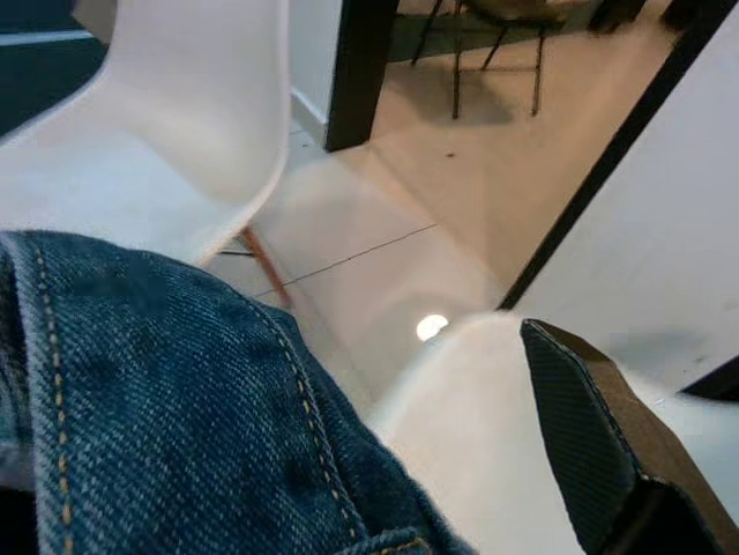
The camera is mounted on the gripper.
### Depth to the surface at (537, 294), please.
approx. 107.9 cm

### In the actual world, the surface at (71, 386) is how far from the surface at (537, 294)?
approx. 109.0 cm

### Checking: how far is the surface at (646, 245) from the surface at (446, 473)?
approx. 59.4 cm

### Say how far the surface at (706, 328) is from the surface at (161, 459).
approx. 102.0 cm

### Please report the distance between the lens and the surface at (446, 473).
approx. 60.2 cm

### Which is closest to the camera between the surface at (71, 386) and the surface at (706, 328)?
the surface at (71, 386)

